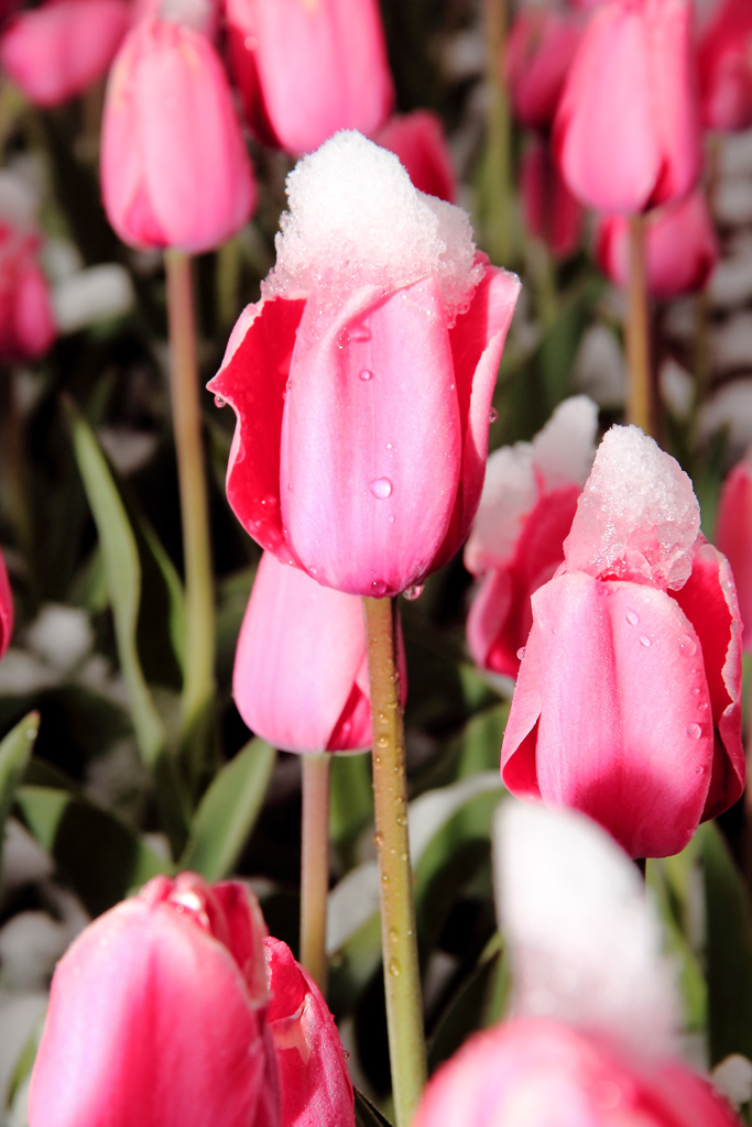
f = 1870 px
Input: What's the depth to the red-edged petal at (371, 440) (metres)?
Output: ~0.348 m
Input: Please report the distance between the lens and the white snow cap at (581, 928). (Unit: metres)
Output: ~0.259 m
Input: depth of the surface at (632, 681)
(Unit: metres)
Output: ~0.335 m
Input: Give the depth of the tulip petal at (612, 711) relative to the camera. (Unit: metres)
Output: ~0.336 m
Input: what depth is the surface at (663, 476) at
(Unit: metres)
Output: ~0.343 m
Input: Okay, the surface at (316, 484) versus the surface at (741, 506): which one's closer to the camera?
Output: The surface at (316, 484)
